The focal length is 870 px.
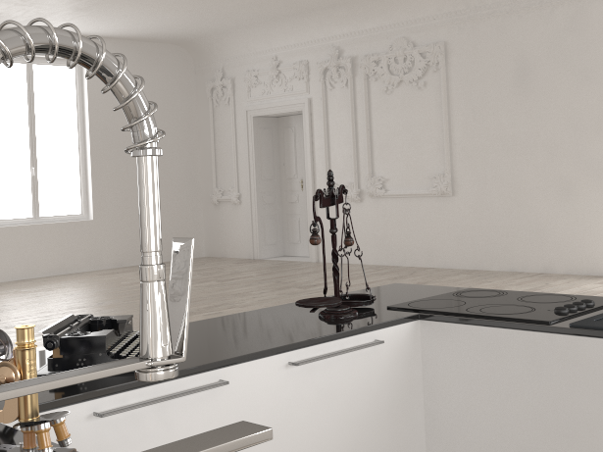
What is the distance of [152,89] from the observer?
589 inches

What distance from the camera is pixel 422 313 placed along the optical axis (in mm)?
2854

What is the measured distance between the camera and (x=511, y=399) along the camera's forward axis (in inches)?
103

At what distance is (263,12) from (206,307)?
17.0ft

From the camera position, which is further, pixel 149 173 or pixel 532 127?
pixel 532 127

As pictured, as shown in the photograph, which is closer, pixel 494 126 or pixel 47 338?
pixel 47 338

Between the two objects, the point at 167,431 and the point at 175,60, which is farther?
the point at 175,60

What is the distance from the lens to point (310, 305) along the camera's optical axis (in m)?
2.65

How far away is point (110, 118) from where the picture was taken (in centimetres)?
1440

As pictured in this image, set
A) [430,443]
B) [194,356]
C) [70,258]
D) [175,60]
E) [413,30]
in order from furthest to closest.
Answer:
[175,60] > [70,258] > [413,30] > [430,443] > [194,356]

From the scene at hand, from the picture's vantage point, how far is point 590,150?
405 inches

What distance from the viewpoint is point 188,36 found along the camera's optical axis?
14.5 metres

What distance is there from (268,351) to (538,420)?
0.83 metres

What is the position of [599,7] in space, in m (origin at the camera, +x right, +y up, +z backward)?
(3.53, 2.58, -10.03)

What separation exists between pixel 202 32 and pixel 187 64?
4.50 feet

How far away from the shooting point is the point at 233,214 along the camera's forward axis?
1514cm

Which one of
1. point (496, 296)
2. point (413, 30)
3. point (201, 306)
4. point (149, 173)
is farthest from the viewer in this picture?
point (413, 30)

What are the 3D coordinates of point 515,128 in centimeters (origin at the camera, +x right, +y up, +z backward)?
(274, 124, -1099)

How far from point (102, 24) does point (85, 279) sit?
12.6ft

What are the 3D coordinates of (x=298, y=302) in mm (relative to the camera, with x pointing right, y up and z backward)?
(-8, -235, -2707)

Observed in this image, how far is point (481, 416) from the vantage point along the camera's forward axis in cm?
270

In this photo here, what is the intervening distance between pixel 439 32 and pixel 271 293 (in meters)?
4.35

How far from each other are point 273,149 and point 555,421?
12.6 m
